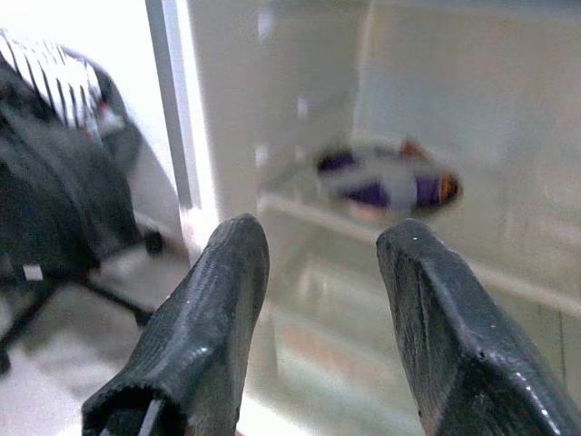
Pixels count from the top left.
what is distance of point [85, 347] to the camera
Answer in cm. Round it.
96 centimeters

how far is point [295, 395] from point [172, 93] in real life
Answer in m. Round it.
0.52 meters

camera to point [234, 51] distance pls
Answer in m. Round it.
0.29 meters

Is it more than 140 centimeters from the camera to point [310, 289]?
no

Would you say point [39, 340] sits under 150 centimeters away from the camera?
yes

